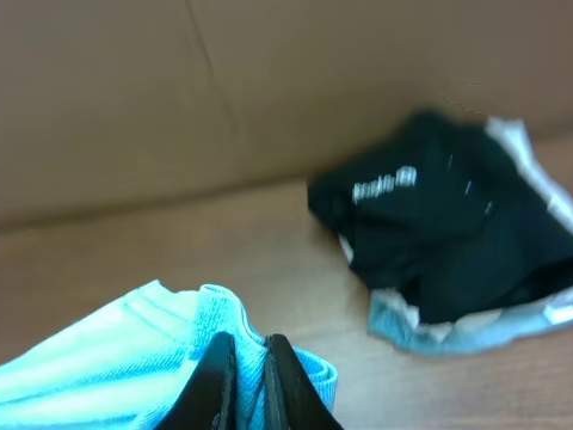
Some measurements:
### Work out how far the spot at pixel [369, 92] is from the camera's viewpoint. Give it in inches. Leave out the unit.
20

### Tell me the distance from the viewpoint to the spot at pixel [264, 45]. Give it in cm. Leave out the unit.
42

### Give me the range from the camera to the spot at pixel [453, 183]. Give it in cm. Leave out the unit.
45

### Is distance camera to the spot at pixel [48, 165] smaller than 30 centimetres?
no

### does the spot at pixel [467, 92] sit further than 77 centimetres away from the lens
no

